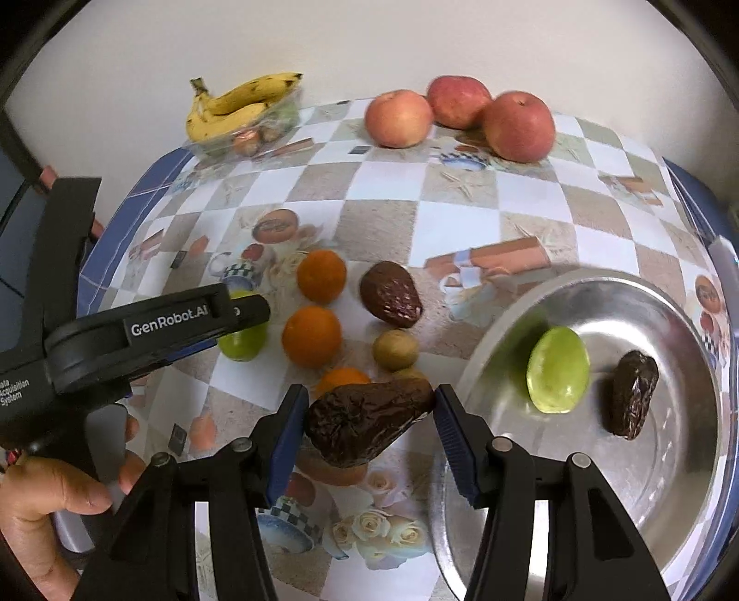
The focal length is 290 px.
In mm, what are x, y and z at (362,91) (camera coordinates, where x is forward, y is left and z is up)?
(334, 8, 346)

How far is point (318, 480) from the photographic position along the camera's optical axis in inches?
6.04

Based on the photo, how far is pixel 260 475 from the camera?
0.221 feet

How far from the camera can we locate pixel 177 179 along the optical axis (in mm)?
387

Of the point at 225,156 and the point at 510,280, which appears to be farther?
the point at 225,156

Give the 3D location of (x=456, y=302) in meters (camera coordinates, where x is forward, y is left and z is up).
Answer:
(0.184, -0.059, 0.010)

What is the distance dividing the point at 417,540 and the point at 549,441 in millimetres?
98

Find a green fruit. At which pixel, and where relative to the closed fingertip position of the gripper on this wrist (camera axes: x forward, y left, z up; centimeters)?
[558,370], offset (-0.7, -9.8, 0.9)

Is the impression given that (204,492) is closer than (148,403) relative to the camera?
Yes

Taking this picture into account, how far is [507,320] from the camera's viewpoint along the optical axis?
0.457ft

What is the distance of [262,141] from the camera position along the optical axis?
1.087 feet

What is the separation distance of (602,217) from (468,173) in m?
0.132

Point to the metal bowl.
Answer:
(684, 463)

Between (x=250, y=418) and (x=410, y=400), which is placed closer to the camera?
(x=410, y=400)

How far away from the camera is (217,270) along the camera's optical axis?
0.812 ft

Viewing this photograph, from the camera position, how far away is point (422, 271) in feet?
0.648

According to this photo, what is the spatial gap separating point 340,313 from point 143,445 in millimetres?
232

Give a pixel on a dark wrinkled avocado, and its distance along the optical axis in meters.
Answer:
(365,423), 0.102 meters

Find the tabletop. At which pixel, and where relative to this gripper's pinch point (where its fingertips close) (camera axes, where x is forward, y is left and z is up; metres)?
(462, 222), offset (0.073, -0.072, 0.110)

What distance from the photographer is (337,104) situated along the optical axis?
352 mm

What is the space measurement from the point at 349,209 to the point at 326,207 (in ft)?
0.079
